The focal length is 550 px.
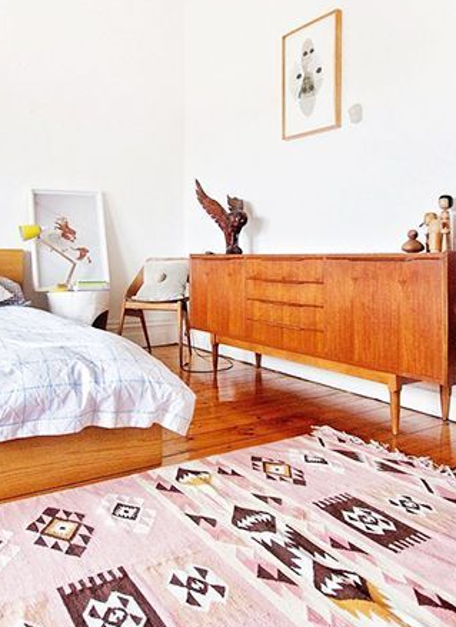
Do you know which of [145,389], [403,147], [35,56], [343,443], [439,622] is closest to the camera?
[439,622]

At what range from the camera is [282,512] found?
1681 millimetres

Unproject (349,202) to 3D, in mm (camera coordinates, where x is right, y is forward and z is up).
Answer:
(697, 3182, 644)

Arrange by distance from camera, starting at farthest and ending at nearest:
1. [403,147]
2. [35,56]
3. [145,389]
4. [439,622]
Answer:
[35,56], [403,147], [145,389], [439,622]

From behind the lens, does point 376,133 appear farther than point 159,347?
No

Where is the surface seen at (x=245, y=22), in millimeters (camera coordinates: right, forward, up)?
(119, 3965, 2124)

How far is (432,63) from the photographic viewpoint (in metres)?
2.71

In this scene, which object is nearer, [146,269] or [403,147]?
[403,147]

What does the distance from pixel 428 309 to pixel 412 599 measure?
4.22 ft

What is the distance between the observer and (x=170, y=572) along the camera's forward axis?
4.42ft

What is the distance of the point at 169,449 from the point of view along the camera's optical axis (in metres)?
2.21

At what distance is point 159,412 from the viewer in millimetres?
1906

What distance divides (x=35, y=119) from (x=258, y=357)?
2.45 meters

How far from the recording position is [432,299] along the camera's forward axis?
227 centimetres

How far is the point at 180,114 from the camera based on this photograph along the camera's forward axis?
4.73 metres

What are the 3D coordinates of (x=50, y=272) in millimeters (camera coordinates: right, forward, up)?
(-1339, 4040, 311)

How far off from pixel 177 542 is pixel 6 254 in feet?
9.71

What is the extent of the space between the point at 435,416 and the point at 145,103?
337cm

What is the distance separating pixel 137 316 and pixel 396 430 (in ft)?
8.24

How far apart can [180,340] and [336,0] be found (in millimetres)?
2272

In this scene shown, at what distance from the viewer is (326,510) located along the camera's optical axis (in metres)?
1.70

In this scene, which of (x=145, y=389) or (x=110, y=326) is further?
(x=110, y=326)

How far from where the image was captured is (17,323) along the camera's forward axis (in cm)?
259
